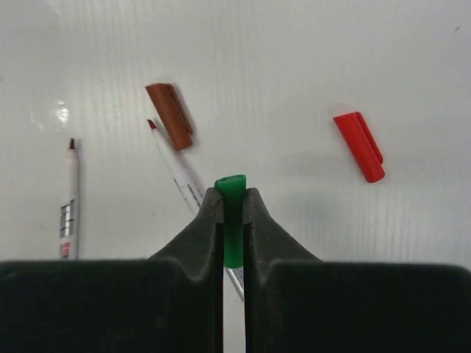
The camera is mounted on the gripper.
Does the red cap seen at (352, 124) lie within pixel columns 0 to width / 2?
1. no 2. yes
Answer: 1.
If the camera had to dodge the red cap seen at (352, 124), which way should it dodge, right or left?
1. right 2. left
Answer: 2.
